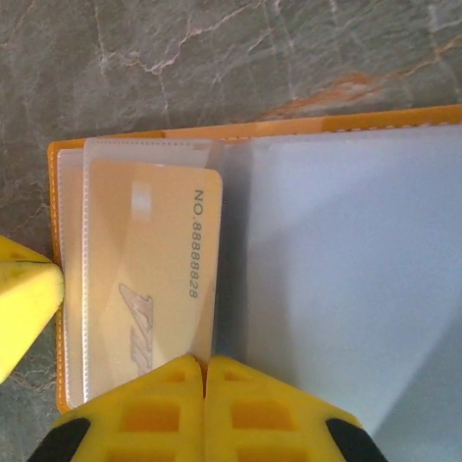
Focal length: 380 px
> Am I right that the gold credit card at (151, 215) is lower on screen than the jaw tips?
No.
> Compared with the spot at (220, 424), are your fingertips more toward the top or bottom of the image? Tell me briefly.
The fingertips are closer to the top edge than the spot at (220, 424).
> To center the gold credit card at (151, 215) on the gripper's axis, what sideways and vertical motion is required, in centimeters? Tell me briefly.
You'd move 1.4 cm to the left and 3.4 cm up.
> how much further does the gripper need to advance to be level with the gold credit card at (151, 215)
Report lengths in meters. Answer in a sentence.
Projected onto the approach axis, the distance from the fingertips to the gold credit card at (151, 215) comes to 0.020 m.
